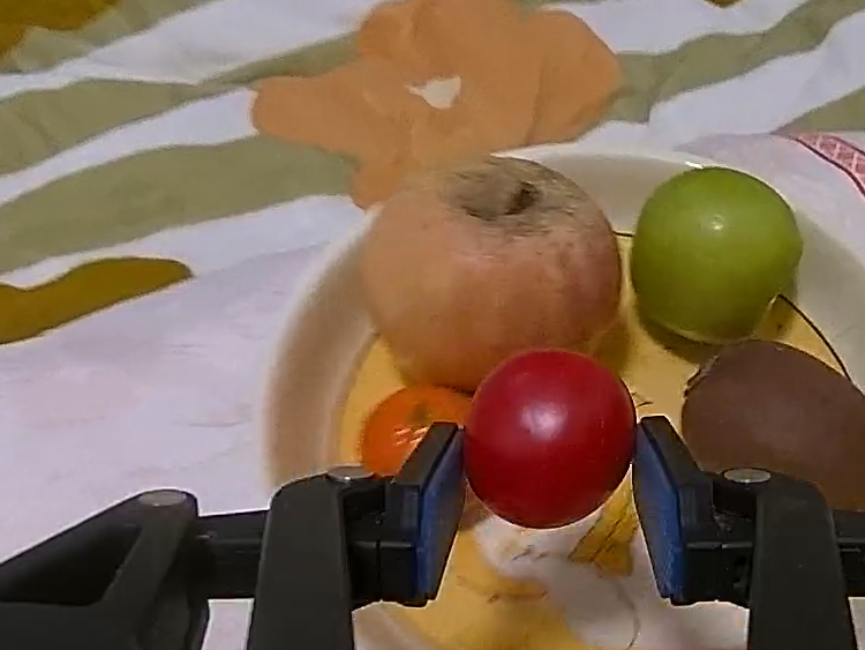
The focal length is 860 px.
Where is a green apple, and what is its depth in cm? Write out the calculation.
Location: (717, 245)
Edges: (686, 338), (741, 172)
Apparent size = sqrt((741 - 686)^2 + (338 - 172)^2) = 175 px
True size ≈ 5.3 cm
Distance = focal length * true size / apparent size = 860 * 5.3 / 175 = 26.0 cm
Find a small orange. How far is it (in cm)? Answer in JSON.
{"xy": [397, 423], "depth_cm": 22.1}
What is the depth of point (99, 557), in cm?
8.6
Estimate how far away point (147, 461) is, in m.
0.243
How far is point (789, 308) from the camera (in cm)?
28.1
